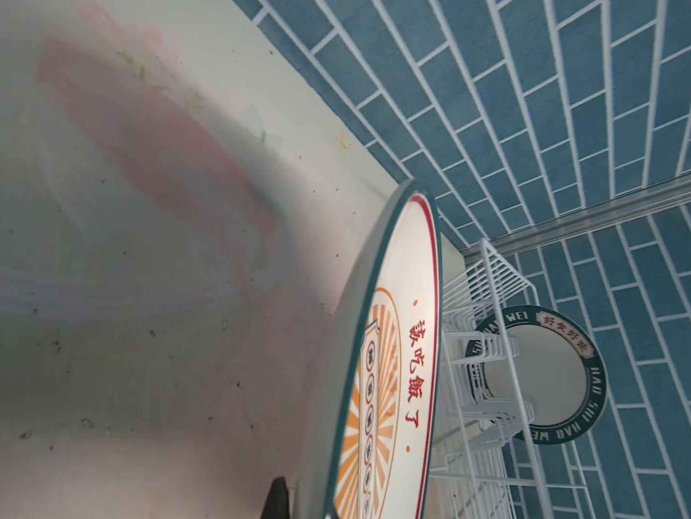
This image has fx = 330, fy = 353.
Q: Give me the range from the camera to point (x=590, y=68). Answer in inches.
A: The z-distance from the camera to point (x=590, y=68) is 18.1 inches.
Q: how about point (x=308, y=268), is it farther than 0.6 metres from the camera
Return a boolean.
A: False
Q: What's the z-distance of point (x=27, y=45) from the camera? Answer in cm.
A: Point (x=27, y=45) sits 15.3 centimetres from the camera.
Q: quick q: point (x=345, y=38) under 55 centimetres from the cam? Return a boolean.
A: True
